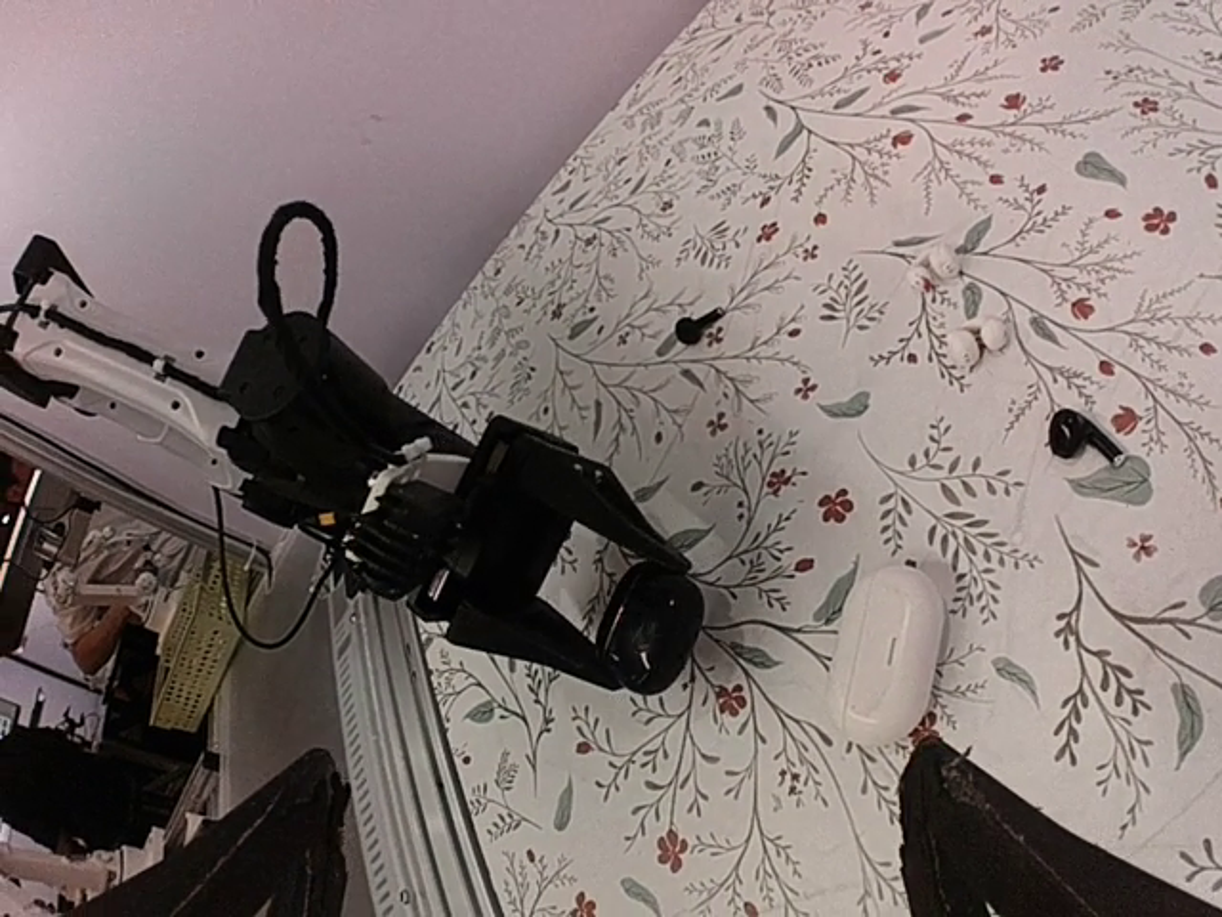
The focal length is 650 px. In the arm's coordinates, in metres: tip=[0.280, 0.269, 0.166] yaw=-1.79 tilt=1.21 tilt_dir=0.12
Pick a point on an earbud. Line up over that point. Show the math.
Earbud: pixel (1072, 430)
Where the gripper would land: (924, 802)
Error right in the image: about 0.092 m
Error up in the image: about 0.110 m
Image right, in the arm's axes = (cos(yaw), sin(yaw)) = (cos(-1.79), sin(-1.79)) = (-0.217, -0.976)
Image up, in the arm's axes = (-sin(yaw), cos(yaw)) = (0.976, -0.217)
Move = error right * image right + error up * image up = 0.092 * (-0.217, -0.976) + 0.110 * (0.976, -0.217) = (0.087, -0.114) m
New position = tip + move = (0.280, 0.269) + (0.087, -0.114) = (0.367, 0.155) m
Length of the move = sqrt(0.087^2 + (-0.114)^2) = 0.143 m
Lined up before the move (within 0.02 m)? 0.143 >= 0.02, so no
